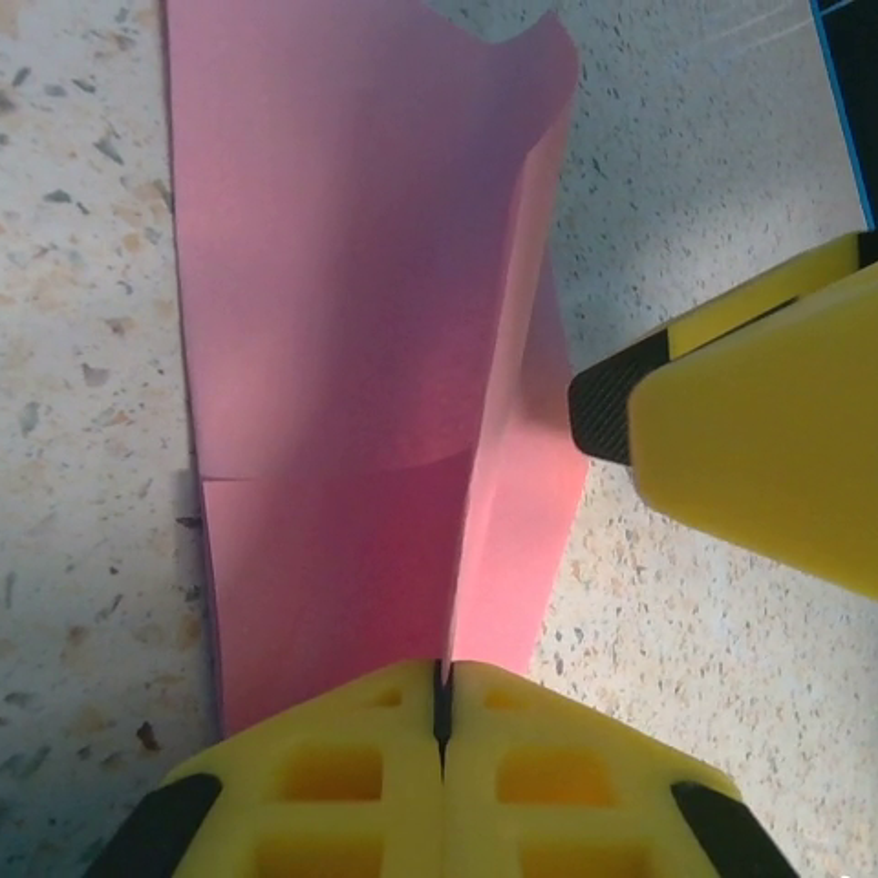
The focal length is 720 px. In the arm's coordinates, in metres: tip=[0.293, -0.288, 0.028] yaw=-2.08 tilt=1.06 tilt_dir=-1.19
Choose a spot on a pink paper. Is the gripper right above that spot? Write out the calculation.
Pink paper: at (368, 154)
Spot straight below the gripper: (358, 693)
Offset right in the picture ≈ -0.004 m
Offset up in the picture ≈ 0.088 m
Picture right, in the arm's axes = (cos(yaw), sin(yaw)) = (cos(-2.08), sin(-2.08)) = (-0.487, -0.873)
Picture up, in the arm's axes = (-sin(yaw), cos(yaw)) = (0.873, -0.487)
Move = offset right × picture right + offset up × picture up = -0.004 × (-0.487, -0.873) + 0.088 × (0.873, -0.487) = (0.079, -0.039) m
Goal = tip + move = (0.293, -0.288) + (0.079, -0.039) = (0.372, -0.327) m
Length of the move = √(0.079² + (-0.039)²) = 0.088 m
Lined up (within 0.02 m)? 0.088 ≥ 0.02, so no
